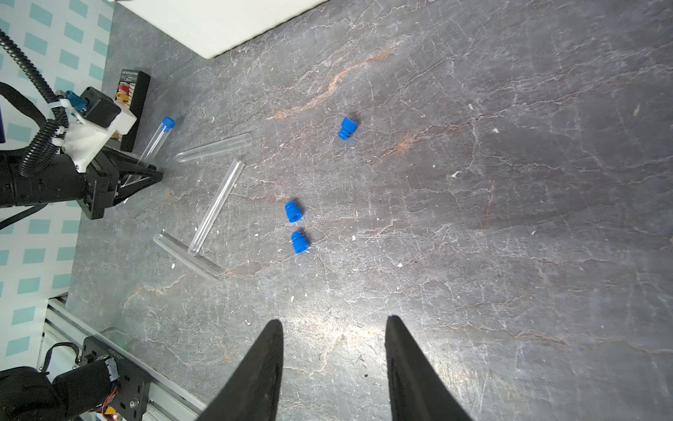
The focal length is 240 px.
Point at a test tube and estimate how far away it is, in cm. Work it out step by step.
Location: (237, 165)
Edges: (190, 254), (240, 160)
Apparent span = √((240 − 190)² + (254 − 160)²) = 106 px
Actual span ≈ 15.6 cm
Distance from the camera = focal length × actual span ÷ apparent span = 240 × 15.6 ÷ 106 = 35.3 cm
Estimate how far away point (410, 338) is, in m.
0.08
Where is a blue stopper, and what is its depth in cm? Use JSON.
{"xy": [300, 243], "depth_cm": 26.8}
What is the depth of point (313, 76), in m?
0.29
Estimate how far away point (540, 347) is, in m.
0.18
